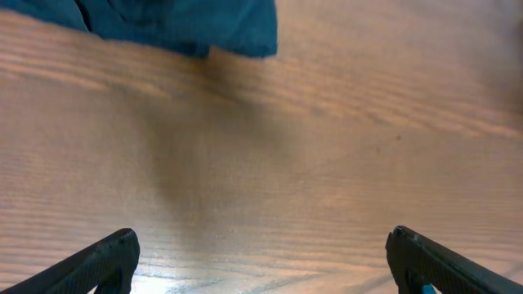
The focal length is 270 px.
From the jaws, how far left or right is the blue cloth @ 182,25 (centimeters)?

left: 8.5 cm

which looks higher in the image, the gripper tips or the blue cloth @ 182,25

the blue cloth @ 182,25

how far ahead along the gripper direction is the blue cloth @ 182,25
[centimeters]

23.6 cm

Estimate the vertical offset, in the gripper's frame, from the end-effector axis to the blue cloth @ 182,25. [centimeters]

up: 6.5 cm

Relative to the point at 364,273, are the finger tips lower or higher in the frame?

higher

